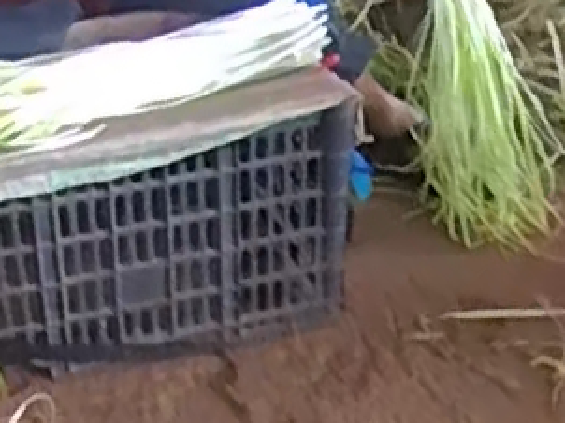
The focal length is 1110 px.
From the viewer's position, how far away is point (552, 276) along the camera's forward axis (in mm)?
1467

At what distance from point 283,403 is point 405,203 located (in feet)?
1.494

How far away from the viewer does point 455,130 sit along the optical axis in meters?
1.565

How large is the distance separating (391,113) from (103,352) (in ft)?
2.052

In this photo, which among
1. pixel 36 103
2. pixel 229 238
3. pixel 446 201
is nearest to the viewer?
pixel 36 103

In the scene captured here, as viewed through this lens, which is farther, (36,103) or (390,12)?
(390,12)

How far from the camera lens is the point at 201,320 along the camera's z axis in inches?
49.77

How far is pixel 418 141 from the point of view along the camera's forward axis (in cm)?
165.4

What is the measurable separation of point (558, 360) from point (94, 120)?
0.605 meters

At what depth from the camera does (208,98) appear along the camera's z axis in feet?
4.082

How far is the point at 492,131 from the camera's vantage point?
1557 millimetres

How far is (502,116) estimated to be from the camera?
5.152 feet

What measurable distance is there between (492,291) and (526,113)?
1.022 feet

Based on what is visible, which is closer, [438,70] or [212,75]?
[212,75]

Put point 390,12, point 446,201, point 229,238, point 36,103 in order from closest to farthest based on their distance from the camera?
1. point 36,103
2. point 229,238
3. point 446,201
4. point 390,12

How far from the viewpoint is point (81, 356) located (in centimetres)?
121.9

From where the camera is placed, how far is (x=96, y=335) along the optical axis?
1219 millimetres

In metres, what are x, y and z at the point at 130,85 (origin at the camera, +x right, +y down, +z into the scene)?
(-0.167, -0.139, 1.204)

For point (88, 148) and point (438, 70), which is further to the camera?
point (438, 70)

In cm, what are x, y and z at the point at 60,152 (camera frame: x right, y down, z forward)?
(-22.9, -6.1, 113.1)

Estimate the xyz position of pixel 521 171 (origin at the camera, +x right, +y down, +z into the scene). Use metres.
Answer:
(0.335, -0.057, 1.575)

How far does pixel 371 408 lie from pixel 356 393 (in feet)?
0.094

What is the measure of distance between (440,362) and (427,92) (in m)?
0.471
